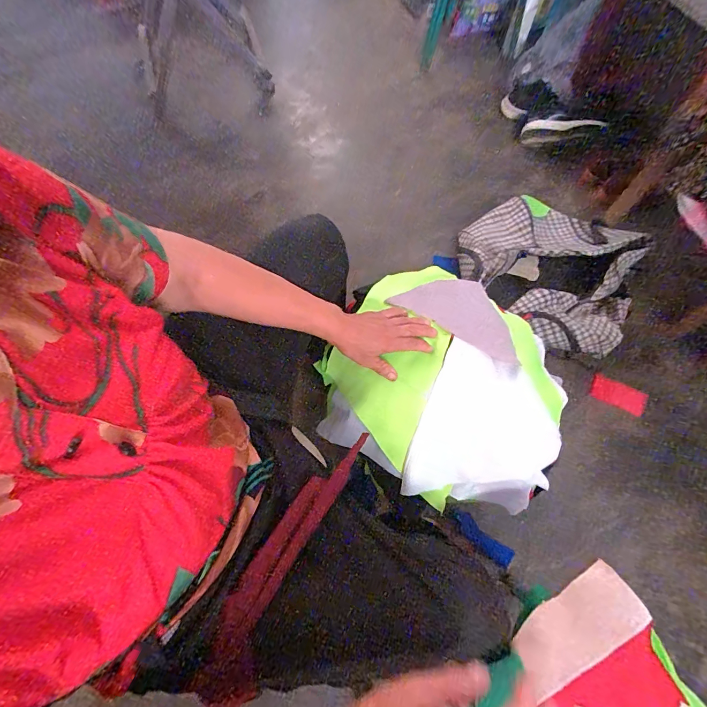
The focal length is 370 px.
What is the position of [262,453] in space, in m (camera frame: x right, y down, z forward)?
(-0.106, 0.116, 0.423)

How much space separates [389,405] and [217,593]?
1.091ft

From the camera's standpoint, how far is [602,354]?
0.921 meters

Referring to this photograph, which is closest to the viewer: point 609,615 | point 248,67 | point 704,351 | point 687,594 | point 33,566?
point 33,566

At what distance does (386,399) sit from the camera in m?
0.591

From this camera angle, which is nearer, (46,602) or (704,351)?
(46,602)

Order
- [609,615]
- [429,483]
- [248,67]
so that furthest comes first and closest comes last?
[248,67]
[429,483]
[609,615]

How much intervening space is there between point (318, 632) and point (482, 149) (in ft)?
5.090

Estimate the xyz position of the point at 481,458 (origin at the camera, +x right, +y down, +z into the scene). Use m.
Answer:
(0.189, 0.154, 0.539)

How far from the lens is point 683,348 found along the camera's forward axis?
34.97 inches

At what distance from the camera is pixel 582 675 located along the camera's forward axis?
1.127 feet

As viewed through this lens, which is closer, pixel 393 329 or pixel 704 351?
pixel 393 329

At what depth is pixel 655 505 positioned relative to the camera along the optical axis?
32.69 inches

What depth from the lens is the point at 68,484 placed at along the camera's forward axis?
204 mm

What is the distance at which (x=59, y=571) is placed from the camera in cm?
19.8

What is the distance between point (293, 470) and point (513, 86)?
5.151 feet

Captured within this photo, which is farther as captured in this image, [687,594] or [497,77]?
[497,77]

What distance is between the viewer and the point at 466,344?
57.2 centimetres

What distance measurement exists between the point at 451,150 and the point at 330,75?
0.517 m

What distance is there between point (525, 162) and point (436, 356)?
108.0 cm

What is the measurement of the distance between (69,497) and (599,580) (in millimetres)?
507

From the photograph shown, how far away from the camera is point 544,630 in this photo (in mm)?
381

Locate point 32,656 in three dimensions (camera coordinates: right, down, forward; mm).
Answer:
(-164, 155, 187)
